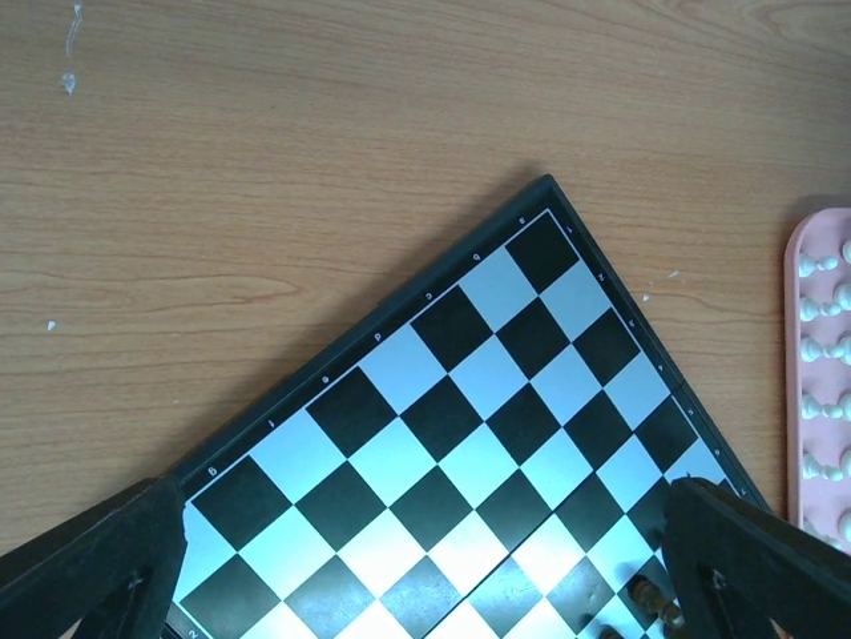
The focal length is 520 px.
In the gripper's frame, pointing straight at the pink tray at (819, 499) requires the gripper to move down.
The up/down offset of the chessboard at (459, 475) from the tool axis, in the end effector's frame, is 10.7 centimeters down.
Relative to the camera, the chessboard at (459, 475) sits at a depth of 25.9 centimeters.
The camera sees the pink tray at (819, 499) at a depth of 34.0 centimeters.
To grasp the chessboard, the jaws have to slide right.
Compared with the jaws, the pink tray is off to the right.
